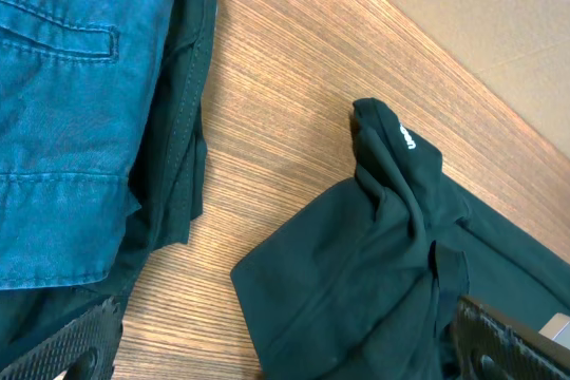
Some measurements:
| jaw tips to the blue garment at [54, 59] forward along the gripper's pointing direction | 74 mm |
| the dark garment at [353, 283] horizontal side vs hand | Right |
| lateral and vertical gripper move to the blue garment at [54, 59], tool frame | 93 mm left / 60 mm up |
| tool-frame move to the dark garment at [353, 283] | 51 mm right / 110 mm down / 138 mm forward |
